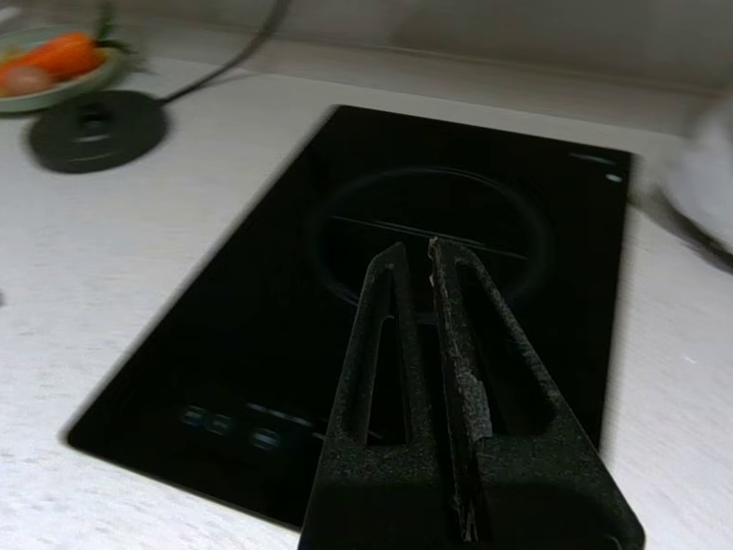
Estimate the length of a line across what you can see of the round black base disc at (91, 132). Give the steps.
True span ≈ 13.0 cm
Edge pixels: (31, 149), (164, 113)
Span in pixels = √((164 − 31)² + (149 − 113)²) = 138 px
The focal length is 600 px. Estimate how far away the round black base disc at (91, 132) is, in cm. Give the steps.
Depth = focal length × true span ÷ span in pixels = 600 × 13.0 ÷ 138 = 56.5 cm
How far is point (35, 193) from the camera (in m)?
0.55
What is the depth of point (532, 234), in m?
0.48
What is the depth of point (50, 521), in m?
0.33
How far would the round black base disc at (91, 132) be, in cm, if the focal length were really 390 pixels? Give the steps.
Depth = focal length × true span ÷ span in pixels = 390 × 13.0 ÷ 138 = 36.7 cm
